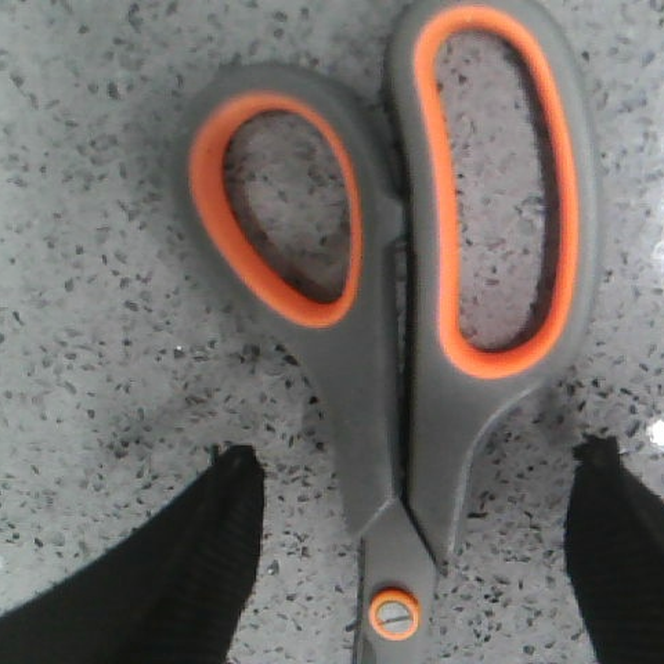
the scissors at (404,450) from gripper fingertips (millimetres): 19
